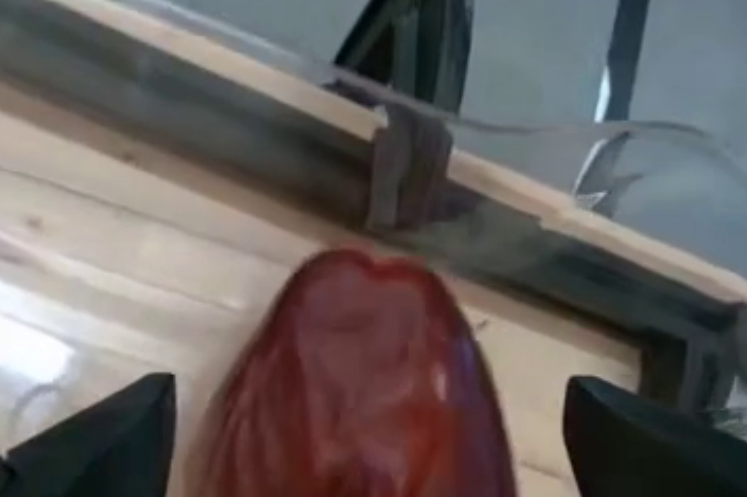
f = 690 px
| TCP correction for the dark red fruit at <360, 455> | 0.000 m left, then 0.022 m down |
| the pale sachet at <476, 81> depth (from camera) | Pale sachet not visible |
